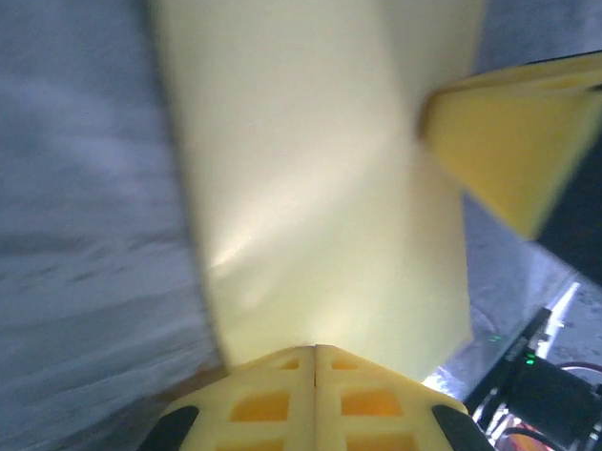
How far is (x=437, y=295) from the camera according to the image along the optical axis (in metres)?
0.163

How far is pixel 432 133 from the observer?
0.103m

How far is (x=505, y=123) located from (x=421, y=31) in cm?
3.0

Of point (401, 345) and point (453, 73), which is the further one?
point (401, 345)

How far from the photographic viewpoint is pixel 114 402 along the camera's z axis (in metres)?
0.068

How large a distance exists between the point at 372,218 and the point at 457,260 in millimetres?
79

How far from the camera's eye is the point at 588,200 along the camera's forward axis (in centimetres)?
7.9

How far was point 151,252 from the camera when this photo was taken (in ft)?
0.205

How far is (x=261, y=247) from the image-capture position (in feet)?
0.262

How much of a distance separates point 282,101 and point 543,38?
0.132 m

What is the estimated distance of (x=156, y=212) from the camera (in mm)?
61

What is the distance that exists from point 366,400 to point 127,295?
1.88 inches

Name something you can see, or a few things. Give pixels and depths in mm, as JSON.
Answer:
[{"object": "sheet", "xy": [321, 169], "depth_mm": 84}]

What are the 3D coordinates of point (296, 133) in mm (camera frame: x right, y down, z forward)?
(-1, -19, 75)

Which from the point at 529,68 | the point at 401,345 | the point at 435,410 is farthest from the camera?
the point at 401,345

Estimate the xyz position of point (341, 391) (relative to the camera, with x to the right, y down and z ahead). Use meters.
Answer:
(0.007, 0.031, 0.069)

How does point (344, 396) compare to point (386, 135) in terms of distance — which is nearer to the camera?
point (344, 396)

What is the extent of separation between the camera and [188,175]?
2.45 inches
